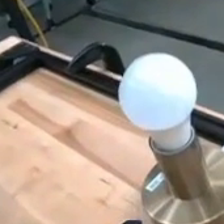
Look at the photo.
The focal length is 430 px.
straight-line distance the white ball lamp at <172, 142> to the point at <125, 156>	15.4 cm
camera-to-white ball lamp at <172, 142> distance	33.0 cm
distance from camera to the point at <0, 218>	45.9 cm
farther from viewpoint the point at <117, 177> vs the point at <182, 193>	The point at <117, 177>
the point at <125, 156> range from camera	47.8 cm
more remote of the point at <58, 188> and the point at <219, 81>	The point at <219, 81>
